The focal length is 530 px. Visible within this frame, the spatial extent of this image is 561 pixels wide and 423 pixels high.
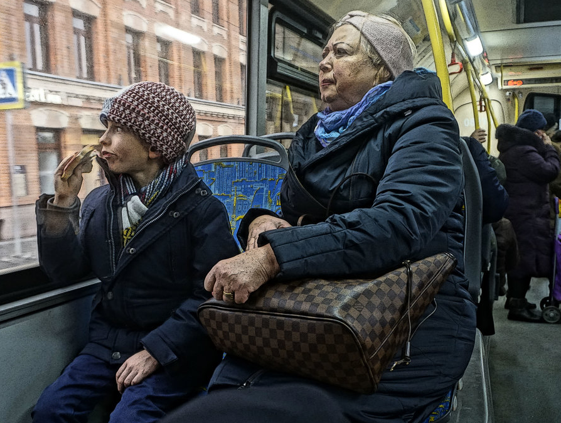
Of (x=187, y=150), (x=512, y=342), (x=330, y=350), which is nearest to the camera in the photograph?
(x=330, y=350)

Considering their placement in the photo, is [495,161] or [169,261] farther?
[495,161]

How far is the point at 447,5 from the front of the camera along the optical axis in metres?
4.68

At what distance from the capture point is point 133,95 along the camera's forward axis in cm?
166

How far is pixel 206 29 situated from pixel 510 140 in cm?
272

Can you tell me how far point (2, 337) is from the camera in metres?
1.60

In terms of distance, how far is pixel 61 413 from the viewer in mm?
1510

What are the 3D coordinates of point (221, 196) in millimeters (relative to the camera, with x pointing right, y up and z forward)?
(-236, 59, 2115)

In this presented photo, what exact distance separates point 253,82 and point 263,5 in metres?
0.45

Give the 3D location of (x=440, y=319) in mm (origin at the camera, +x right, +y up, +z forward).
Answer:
(398, -269, 1307)

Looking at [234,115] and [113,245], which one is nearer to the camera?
[113,245]

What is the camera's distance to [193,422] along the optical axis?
428 millimetres

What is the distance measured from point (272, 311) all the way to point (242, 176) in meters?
1.08

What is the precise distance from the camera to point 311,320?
1.02 metres

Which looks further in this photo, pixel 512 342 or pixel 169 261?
pixel 512 342

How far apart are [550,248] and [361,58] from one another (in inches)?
141

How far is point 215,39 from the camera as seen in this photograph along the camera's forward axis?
3003 millimetres

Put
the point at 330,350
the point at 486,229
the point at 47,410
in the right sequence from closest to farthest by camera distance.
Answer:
the point at 330,350
the point at 47,410
the point at 486,229

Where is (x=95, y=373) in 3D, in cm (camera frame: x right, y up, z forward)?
(-58, -51, 163)

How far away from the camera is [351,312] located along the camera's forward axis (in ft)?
3.31

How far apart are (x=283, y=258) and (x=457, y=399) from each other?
0.78m

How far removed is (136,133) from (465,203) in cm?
114

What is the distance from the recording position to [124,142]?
167 centimetres
